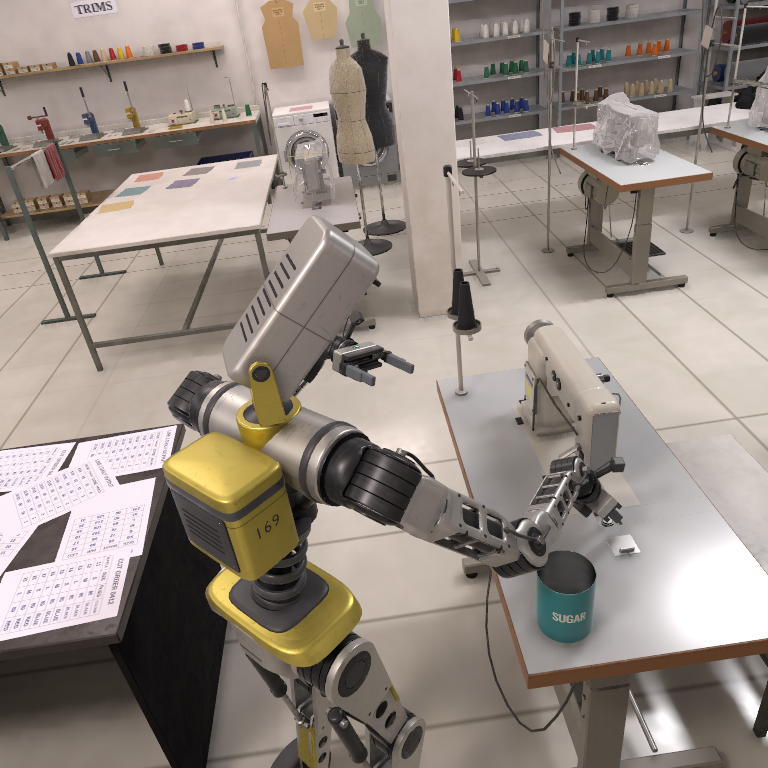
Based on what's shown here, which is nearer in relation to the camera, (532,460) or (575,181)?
(532,460)

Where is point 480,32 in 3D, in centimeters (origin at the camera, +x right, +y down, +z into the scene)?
(101.0, -368.1, 680.1)

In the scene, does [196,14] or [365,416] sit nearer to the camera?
[365,416]

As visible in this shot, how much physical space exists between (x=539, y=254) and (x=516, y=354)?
1536 millimetres

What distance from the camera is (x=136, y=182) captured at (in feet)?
16.408

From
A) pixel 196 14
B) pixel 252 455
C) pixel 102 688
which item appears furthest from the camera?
pixel 196 14

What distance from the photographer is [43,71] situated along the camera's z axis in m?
6.568

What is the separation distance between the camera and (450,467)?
2869mm

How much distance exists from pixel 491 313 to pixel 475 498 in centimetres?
268.7

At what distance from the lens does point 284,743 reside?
1.887 m

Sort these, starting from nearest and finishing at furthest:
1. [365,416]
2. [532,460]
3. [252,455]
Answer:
[252,455] → [532,460] → [365,416]

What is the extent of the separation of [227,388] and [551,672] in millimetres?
766

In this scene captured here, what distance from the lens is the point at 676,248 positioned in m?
4.681

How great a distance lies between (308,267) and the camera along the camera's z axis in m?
0.873

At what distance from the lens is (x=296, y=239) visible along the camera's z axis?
3.105 feet

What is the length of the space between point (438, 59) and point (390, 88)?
4.059 m

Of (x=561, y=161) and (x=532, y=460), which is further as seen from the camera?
(x=561, y=161)

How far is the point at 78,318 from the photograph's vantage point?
3.869 metres

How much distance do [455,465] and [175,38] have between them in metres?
6.061

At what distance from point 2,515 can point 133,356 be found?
2598 mm

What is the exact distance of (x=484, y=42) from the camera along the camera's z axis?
701.7 cm

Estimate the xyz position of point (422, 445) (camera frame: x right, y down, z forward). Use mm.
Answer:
(180, 287, 3029)

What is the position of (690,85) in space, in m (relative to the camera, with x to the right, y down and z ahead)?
(3.505, -3.414, 7.428)
